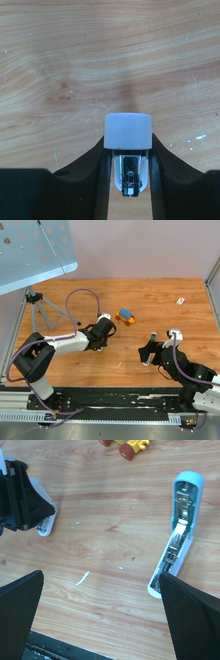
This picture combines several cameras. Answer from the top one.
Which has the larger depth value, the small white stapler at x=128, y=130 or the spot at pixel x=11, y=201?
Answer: the small white stapler at x=128, y=130
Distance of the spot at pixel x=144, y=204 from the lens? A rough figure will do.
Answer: 182 mm
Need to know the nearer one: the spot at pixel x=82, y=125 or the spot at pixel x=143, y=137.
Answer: the spot at pixel x=143, y=137
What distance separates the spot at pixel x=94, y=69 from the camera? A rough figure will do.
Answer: 168 mm
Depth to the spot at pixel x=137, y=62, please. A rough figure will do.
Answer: 161 mm
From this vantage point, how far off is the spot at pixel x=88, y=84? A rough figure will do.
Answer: 171 mm
